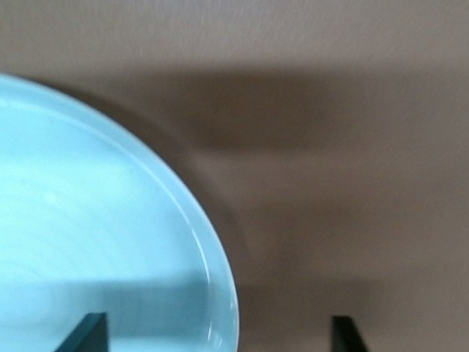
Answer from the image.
sideways offset of the plate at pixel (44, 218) from fingertips: 7 cm left.
